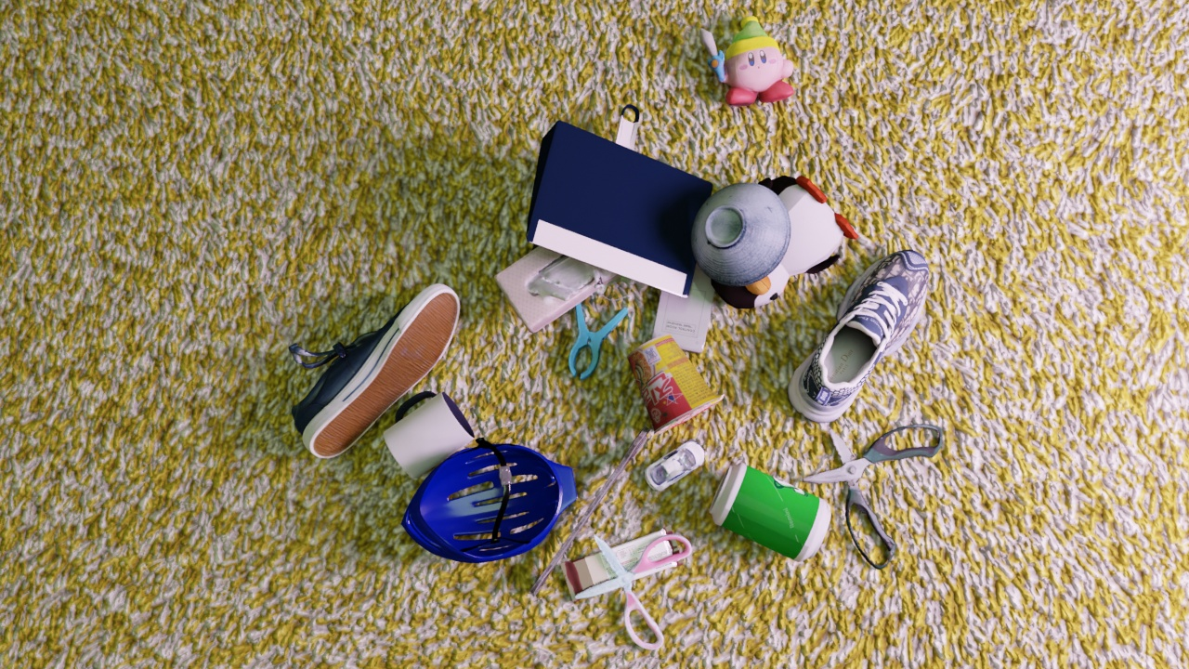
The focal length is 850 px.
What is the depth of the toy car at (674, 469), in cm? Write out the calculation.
Edges: (647, 483), (702, 448)
Real size across the line of sight: about 8.9 cm
Apparent size = sqrt((702 - 647)^2 + (483 - 448)^2) = 65 px
Depth = focal length * real size / apparent size = 850 * 8.9 / 65 = 116.4 cm
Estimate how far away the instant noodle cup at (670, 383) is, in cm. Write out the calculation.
Edges: (651, 339), (690, 418)
Real size across the line of sight: about 11.8 cm
Apparent size = sqrt((690 - 651)^2 + (418 - 339)^2) = 88 px
Depth = focal length * real size / apparent size = 850 * 11.8 / 88 = 114.0 cm
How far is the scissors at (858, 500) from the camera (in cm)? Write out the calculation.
Edges: (935, 425), (871, 566)
Real size across the line of sight: about 20.7 cm
Apparent size = sqrt((935 - 871)^2 + (566 - 425)^2) = 155 px
Depth = focal length * real size / apparent size = 850 * 20.7 / 155 = 113.5 cm
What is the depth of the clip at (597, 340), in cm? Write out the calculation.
Edges: (582, 304), (582, 379)
Real size across the line of sight: about 10.6 cm
Apparent size = 379 - 304 = 75 px
Depth = focal length * real size / apparent size = 850 * 10.6 / 75 = 120.1 cm
